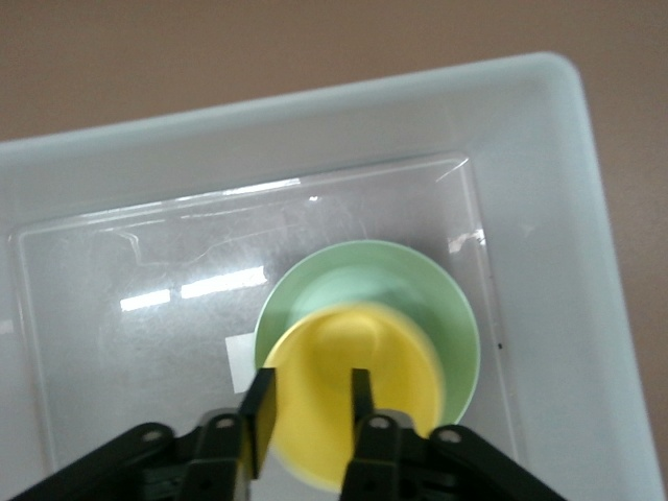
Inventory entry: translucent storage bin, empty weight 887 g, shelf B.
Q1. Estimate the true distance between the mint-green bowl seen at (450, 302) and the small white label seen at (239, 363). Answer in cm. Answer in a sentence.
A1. I'd say 13.5 centimeters.

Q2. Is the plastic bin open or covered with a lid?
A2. Open, with no lid

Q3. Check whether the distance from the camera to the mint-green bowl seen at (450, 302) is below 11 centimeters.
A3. No.

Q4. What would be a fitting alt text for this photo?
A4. A black gripper reaches toward a yellow container and a green one in a clear plastic bin.

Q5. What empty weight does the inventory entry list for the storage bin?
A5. The entry lists an empty weight of 887 g.

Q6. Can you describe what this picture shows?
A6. Seen from above, a black two-fingered gripper is at a yellow round container overlapping a pale green one inside a translucent plastic bin on a brown surface.

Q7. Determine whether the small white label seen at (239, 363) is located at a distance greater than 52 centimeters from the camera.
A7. No.

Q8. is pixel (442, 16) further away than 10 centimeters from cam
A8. Yes.

